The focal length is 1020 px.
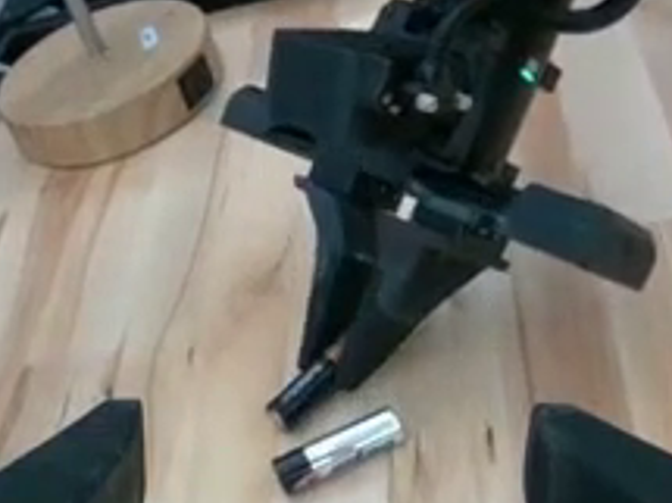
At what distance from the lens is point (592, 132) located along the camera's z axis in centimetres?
49.6

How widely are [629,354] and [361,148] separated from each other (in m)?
0.128

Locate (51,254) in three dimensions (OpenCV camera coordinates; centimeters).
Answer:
(-15.3, 0.2, 53.1)

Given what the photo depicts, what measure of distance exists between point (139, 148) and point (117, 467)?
0.518 m

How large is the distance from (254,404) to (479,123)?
0.480 ft

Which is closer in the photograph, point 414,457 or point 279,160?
point 414,457

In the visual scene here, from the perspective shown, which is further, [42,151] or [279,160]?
[42,151]

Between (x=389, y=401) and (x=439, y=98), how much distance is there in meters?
0.121

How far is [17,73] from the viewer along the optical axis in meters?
0.638

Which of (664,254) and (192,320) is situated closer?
(664,254)

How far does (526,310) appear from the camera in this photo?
1.369ft

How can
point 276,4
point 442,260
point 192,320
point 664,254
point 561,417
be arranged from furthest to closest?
point 276,4, point 192,320, point 664,254, point 442,260, point 561,417

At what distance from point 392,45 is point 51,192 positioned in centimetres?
30.0

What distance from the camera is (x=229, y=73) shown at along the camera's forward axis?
24.86 inches

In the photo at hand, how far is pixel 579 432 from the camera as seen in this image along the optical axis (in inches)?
3.83

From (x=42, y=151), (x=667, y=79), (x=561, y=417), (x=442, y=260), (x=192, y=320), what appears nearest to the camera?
(x=561, y=417)

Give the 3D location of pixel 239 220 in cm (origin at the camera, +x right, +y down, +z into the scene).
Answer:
(-5.0, -1.6, 51.1)

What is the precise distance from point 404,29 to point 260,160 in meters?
0.205

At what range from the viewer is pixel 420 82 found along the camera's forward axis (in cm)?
34.7

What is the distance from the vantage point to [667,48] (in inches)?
20.95

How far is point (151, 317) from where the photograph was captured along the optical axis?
47.2 cm

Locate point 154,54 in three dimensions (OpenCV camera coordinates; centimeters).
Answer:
(-11.0, -11.8, 60.6)

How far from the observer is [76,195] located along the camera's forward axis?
1.863 ft
